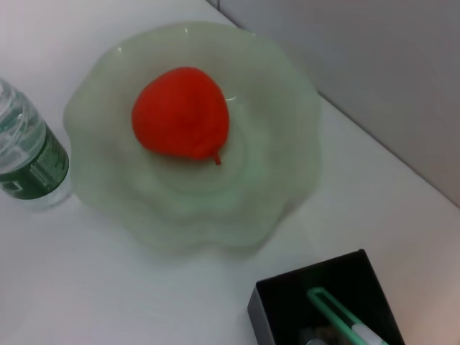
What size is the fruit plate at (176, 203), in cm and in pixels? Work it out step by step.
Actual size ≈ 20.5 cm
Edges: (70, 139), (317, 129)
Apparent size = sqrt((317 - 70)^2 + (139 - 129)^2) = 247 px
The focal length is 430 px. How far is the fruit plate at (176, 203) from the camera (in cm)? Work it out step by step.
Distance from the camera = focal length * actual size / apparent size = 430 * 20.5 / 247 = 35.7 cm
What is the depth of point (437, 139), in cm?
36.1
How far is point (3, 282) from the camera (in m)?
0.361
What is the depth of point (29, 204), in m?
0.377
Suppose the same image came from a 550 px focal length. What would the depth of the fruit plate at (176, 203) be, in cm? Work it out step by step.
Distance from the camera = focal length * actual size / apparent size = 550 * 20.5 / 247 = 45.6 cm
